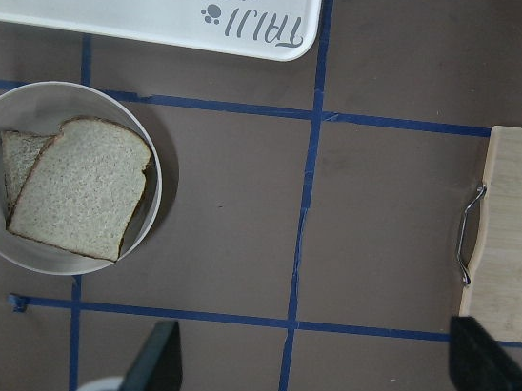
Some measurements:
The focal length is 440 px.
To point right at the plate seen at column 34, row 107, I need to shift 25.7 cm left and 8.7 cm up.
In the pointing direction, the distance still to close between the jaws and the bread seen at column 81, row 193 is 26.8 cm.
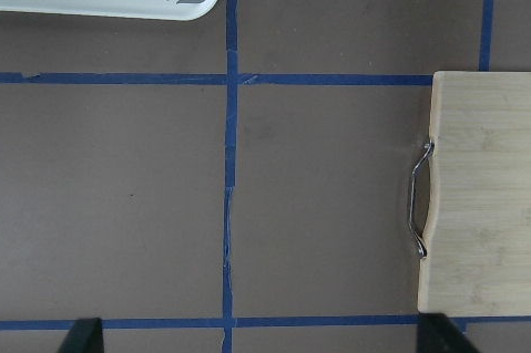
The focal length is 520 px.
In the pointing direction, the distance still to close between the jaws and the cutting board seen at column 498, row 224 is 32.2 cm.
